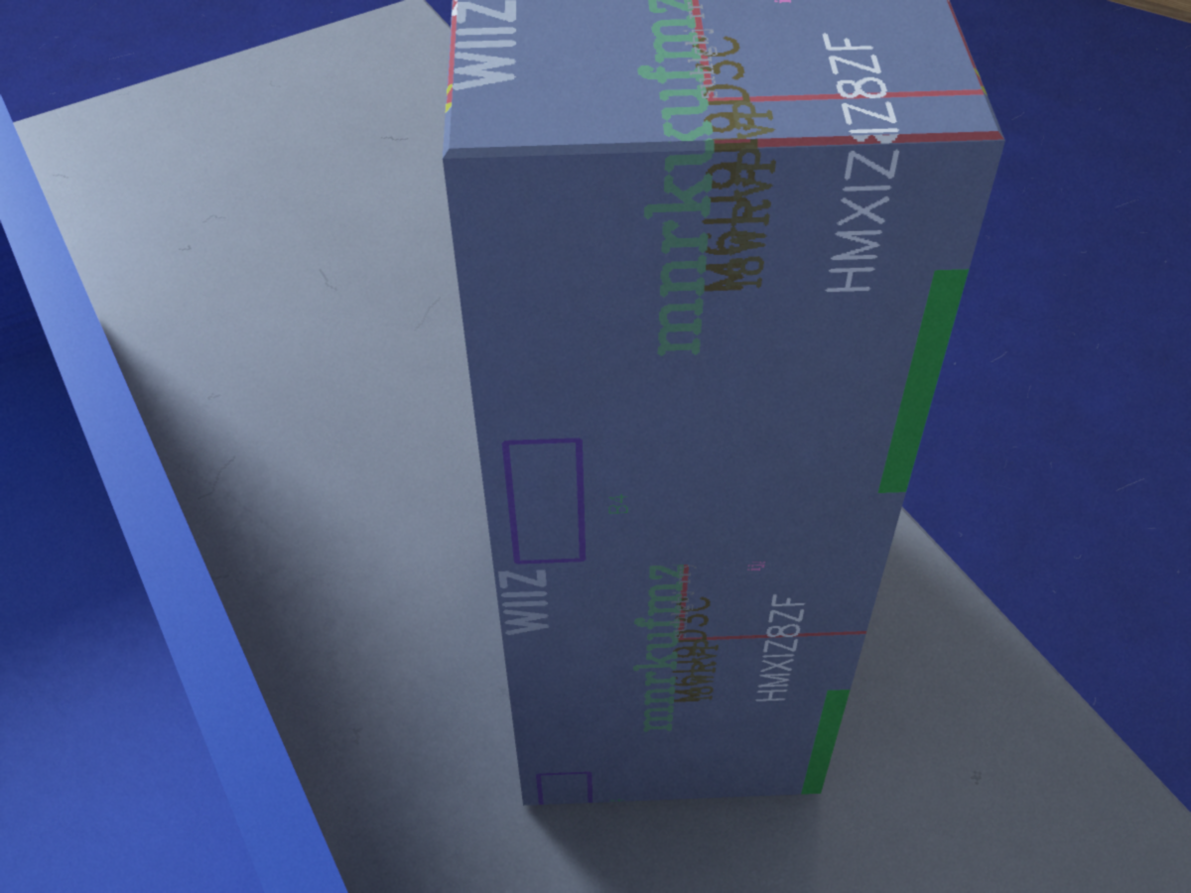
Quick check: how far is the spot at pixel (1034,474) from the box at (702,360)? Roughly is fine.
Approximately 117 cm.
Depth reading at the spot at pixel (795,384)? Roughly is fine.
Approximately 18 cm.
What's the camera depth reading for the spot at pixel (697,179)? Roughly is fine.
Approximately 15 cm.
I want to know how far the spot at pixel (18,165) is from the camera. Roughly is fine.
Approximately 30 cm.
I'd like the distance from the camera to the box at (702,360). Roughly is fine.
Approximately 17 cm.
